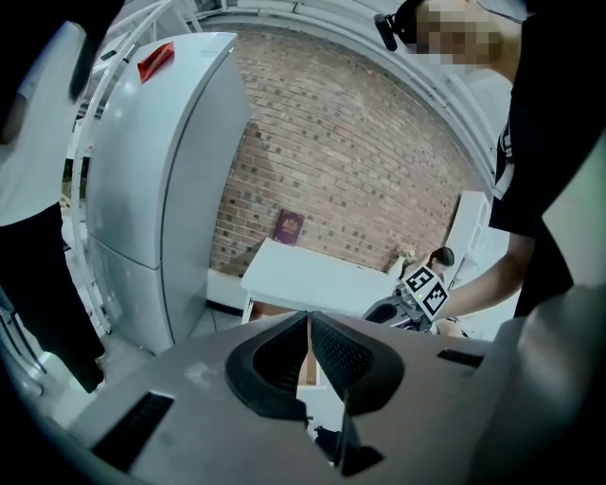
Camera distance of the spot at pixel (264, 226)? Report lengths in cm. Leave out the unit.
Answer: 94.5
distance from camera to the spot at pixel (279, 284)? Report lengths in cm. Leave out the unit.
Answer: 50.3
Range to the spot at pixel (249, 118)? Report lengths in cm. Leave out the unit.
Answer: 72.0
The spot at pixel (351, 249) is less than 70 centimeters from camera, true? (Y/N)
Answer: N
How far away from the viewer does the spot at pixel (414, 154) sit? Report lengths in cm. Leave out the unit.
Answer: 94.0
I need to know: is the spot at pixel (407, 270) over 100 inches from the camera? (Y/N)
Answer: N
